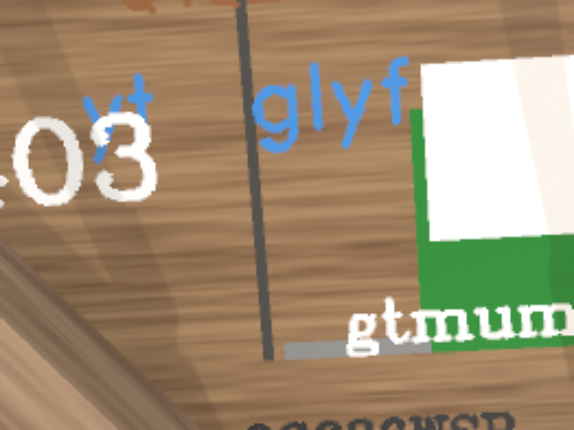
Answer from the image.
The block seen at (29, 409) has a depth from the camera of 170 mm.
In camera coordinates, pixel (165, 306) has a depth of 190 mm.
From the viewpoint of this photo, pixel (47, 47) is 185 mm away.
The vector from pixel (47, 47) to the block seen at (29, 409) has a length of 73 mm.
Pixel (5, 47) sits 187 mm from the camera.
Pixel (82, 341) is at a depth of 184 mm.
